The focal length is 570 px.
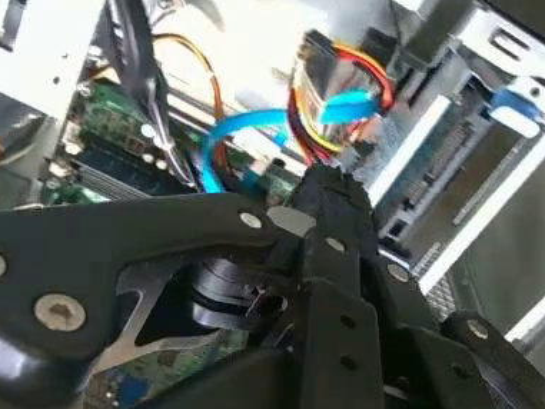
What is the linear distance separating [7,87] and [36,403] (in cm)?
15.7

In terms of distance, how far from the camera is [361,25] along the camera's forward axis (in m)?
0.334

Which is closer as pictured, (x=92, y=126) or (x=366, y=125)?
(x=366, y=125)

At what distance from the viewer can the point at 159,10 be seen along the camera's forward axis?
1.083 ft

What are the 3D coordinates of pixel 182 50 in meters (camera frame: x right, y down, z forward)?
(-0.053, -0.091, 0.343)

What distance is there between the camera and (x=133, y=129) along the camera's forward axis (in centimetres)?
35.8

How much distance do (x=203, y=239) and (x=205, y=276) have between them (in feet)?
0.034

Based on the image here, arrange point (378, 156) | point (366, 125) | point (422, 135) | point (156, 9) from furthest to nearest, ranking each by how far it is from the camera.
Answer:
1. point (156, 9)
2. point (366, 125)
3. point (378, 156)
4. point (422, 135)

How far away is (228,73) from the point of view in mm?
353

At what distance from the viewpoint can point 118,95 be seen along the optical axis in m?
0.350

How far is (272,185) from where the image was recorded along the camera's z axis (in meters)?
0.342

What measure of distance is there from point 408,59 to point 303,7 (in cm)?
17.5

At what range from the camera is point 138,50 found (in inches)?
8.83

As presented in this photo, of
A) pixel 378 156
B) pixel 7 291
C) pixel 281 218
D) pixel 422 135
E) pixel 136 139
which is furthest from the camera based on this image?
pixel 136 139

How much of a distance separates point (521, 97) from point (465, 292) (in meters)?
0.151

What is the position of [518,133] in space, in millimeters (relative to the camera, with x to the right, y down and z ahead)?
(87, -25, 199)

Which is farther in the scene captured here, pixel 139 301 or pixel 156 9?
pixel 156 9

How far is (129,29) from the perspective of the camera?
0.219 m

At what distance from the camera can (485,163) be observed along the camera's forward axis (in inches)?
8.11

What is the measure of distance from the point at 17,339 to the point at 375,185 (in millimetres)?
173

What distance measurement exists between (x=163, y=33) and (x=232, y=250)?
0.793ft

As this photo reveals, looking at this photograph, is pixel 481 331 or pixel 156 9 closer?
pixel 481 331

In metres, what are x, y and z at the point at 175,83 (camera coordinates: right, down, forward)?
(-0.059, -0.074, 0.355)
